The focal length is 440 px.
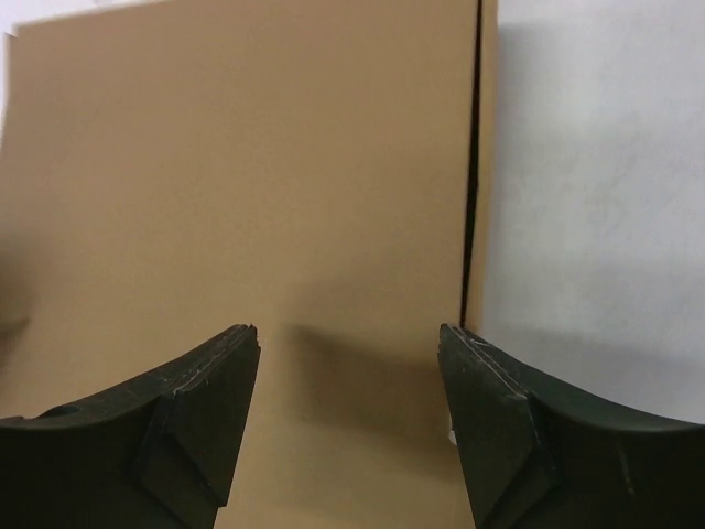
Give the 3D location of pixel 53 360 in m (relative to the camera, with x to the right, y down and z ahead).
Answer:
(-0.144, 0.048, 0.209)

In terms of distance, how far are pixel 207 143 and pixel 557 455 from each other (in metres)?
0.177

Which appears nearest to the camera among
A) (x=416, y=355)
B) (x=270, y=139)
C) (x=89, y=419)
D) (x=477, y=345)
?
(x=89, y=419)

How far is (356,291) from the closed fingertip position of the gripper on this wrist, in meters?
0.017

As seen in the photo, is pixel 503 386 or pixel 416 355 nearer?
pixel 503 386

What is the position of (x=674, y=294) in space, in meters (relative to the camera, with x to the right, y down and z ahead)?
(0.144, 0.014, 0.190)

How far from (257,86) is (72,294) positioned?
13.4 cm

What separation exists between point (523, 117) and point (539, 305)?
0.092m

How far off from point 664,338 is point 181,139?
0.235 m

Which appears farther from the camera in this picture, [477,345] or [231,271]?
[231,271]

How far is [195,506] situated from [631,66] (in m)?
0.238

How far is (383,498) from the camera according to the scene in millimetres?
153

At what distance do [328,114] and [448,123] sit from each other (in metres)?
0.048

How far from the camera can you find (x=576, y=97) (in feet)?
0.664

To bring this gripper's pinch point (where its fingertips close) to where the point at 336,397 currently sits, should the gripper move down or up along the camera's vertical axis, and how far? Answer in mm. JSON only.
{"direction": "down", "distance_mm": 31}

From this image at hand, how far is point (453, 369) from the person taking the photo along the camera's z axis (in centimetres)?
13.5

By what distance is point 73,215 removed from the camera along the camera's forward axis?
21.3 cm

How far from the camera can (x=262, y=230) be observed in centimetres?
17.9

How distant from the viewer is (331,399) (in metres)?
0.162

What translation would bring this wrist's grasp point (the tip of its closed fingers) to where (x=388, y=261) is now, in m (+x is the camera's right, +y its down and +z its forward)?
(0.017, -0.019, 0.012)

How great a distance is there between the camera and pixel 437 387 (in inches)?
5.94

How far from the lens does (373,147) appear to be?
16.7cm

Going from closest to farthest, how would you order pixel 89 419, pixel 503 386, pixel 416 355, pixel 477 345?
pixel 89 419 < pixel 503 386 < pixel 477 345 < pixel 416 355

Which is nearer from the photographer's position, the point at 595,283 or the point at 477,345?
the point at 477,345

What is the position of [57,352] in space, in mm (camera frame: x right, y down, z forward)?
(-142, 43, 208)

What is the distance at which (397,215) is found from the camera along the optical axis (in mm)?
161

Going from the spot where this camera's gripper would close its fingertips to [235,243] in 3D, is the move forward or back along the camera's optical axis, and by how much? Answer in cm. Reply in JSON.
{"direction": "forward", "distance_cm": 3.3}
